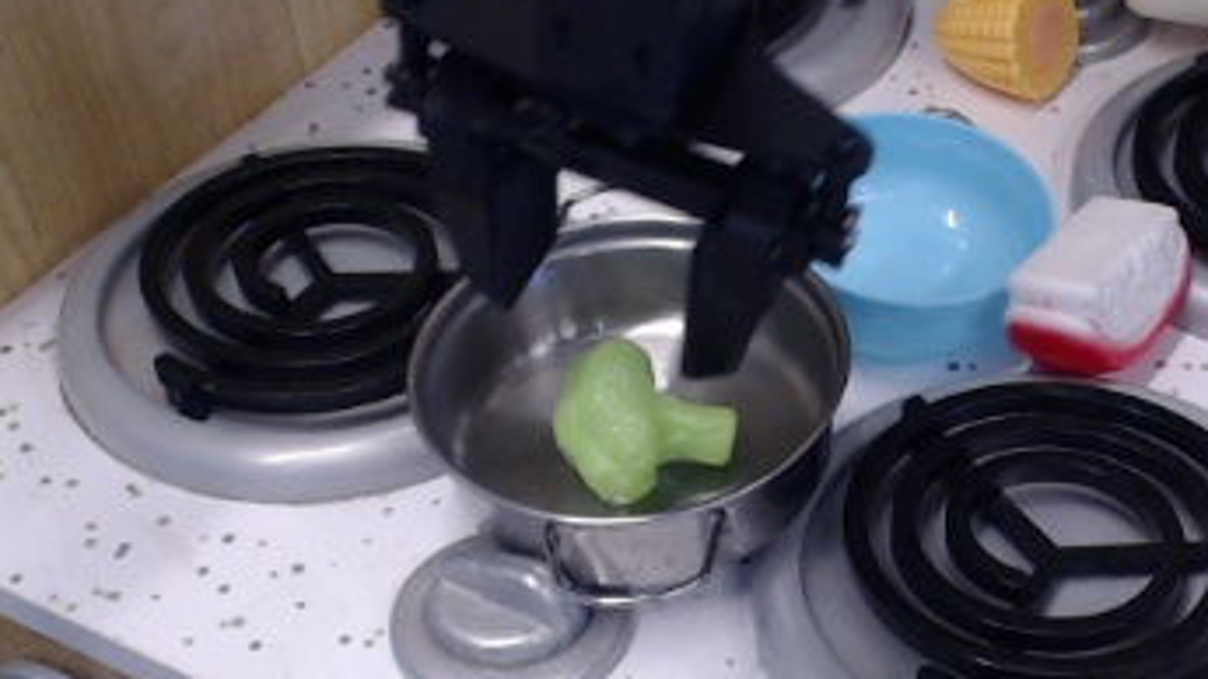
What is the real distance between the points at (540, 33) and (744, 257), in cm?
5.8
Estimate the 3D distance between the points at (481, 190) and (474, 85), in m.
0.021
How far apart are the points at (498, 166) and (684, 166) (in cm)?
3.9
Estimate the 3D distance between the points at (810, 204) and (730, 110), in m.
0.026
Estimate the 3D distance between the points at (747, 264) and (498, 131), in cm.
5.7
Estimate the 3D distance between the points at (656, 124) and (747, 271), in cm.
3.5
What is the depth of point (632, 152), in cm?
42.5
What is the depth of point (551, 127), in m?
0.427
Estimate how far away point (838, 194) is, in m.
0.415
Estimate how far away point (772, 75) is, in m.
0.417
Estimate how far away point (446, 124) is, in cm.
42.1
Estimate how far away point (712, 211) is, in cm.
41.8
